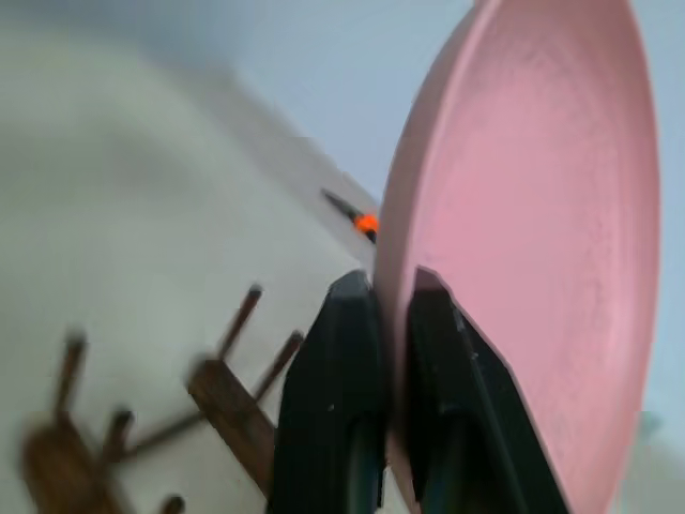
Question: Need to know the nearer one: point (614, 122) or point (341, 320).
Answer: point (341, 320)

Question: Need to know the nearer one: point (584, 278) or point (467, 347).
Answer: point (467, 347)

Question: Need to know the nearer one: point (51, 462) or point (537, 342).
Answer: point (537, 342)

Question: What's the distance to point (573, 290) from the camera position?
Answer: 19 cm

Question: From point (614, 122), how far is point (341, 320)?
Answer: 18 cm

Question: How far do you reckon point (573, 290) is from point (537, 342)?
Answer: 4 cm

